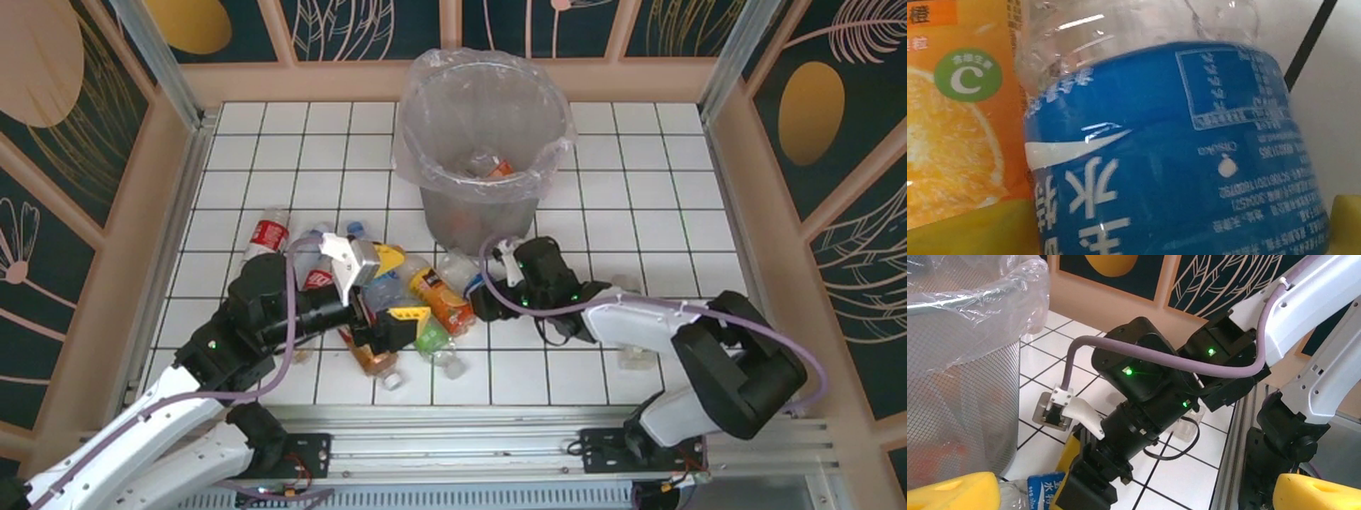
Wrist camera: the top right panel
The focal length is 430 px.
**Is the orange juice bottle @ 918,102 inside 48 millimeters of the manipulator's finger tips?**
No.

